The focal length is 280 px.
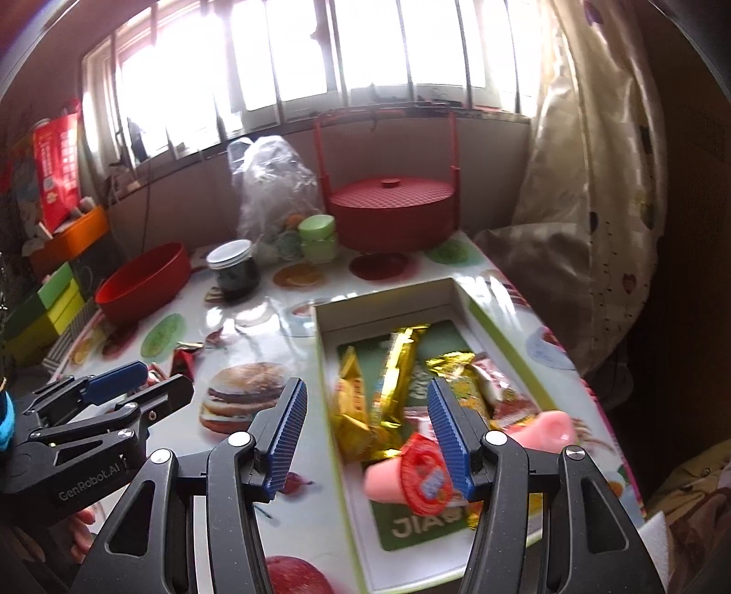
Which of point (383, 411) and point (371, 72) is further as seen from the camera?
point (371, 72)

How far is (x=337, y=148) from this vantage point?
0.510m

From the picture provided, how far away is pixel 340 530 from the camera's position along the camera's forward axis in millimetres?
140

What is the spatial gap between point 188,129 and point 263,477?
0.725m

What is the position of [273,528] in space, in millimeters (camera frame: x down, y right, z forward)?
(148, -62, 141)

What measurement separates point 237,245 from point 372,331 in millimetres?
241

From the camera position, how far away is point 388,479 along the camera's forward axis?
13.5cm

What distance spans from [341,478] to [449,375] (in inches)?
4.21

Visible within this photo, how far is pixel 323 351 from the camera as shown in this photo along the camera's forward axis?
0.838 feet

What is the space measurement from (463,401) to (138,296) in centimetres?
47.3

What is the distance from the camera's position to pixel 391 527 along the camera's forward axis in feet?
0.448

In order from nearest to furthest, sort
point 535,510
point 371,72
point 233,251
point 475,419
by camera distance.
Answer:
point 475,419 < point 535,510 < point 233,251 < point 371,72

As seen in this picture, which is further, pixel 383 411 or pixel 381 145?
pixel 381 145

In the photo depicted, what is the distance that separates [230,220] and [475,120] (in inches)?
24.19

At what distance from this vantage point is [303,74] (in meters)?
0.468

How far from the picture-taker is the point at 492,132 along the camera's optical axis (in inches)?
20.09

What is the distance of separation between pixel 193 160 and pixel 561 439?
74.8cm

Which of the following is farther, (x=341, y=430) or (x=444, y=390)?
(x=341, y=430)

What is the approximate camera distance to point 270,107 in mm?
475

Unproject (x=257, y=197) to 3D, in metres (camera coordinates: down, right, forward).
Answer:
(-0.179, -0.170, 0.395)

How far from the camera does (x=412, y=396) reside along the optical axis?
0.215 meters

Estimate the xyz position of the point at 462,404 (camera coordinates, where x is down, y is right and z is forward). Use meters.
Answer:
(0.064, 0.066, 0.176)

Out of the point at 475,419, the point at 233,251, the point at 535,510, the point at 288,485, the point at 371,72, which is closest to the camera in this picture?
the point at 475,419
